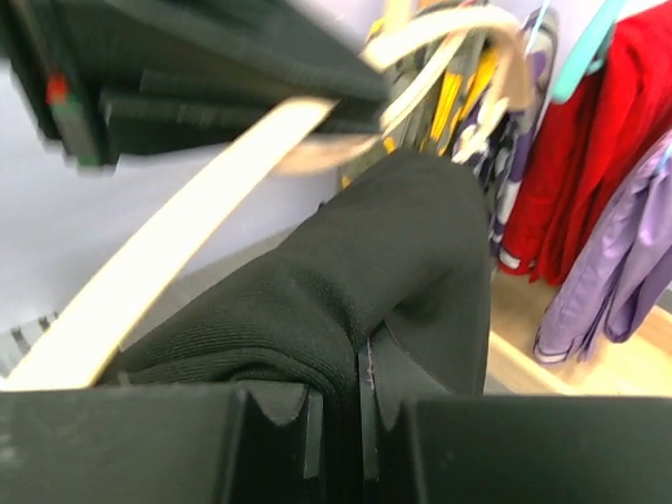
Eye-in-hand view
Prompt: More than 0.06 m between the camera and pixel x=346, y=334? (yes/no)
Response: Yes

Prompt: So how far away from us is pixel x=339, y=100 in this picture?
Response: Approximately 13.7 cm

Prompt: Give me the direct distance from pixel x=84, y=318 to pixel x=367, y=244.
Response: Approximately 7.2 cm

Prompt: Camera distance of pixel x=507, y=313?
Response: Approximately 68.4 cm

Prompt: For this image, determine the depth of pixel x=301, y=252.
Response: Approximately 12.5 cm

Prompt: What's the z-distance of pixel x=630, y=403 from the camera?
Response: Approximately 3.3 cm

